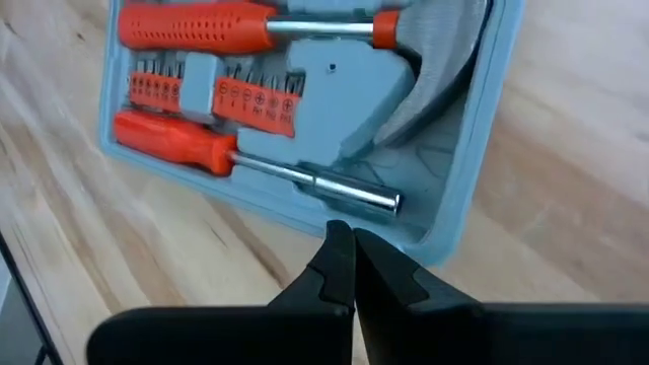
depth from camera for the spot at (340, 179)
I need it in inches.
5.5 inches
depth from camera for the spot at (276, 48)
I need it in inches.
6.3 inches
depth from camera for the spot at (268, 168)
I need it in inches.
6.2 inches
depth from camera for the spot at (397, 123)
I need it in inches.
5.1 inches
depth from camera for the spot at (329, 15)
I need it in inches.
5.6 inches
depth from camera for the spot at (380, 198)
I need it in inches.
5.1 inches
